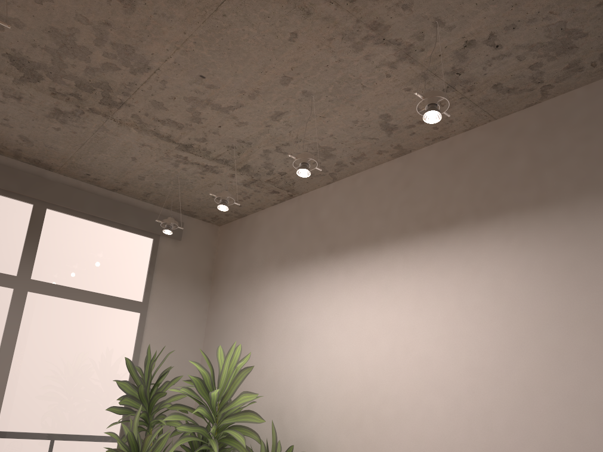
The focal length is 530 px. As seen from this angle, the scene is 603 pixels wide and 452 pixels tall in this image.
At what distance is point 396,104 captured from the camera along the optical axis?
117 inches

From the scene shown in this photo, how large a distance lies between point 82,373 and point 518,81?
3.73 meters

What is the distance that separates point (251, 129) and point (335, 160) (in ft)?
2.09

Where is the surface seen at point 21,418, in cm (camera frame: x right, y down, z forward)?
(-210, 144, 382)

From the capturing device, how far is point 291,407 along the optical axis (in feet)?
12.0

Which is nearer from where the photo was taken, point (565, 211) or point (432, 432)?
point (565, 211)

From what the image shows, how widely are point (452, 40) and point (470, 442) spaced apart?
1.91 metres

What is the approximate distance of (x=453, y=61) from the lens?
8.49 feet

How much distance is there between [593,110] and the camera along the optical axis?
2.58 metres

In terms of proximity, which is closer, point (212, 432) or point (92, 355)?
point (212, 432)

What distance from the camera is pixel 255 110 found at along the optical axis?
3.17 meters

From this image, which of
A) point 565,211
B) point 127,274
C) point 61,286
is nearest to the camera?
point 565,211

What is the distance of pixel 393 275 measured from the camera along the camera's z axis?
3261 mm

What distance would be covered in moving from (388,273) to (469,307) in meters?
0.65

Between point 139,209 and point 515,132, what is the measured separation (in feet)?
10.5

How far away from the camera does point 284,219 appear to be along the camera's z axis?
14.5 feet

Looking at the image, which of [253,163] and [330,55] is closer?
[330,55]

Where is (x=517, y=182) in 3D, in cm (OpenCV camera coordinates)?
(113, -23, 278)

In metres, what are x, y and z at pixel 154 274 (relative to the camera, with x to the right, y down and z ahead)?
(-1.33, 0.44, 4.74)

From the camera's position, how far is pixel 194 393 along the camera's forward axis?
10.2 feet

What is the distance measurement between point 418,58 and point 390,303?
1.42 meters

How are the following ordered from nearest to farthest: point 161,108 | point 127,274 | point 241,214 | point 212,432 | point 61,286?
point 212,432 < point 161,108 < point 61,286 < point 127,274 < point 241,214

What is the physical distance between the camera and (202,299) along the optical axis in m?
4.99
